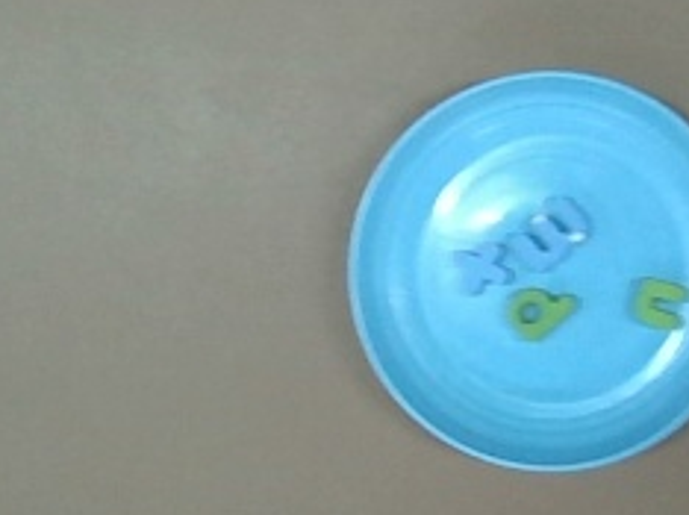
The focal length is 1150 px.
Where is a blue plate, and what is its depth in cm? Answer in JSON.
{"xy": [543, 404], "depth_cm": 59.1}
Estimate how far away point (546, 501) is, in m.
0.603
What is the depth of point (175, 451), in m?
0.614
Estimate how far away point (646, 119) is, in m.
0.569
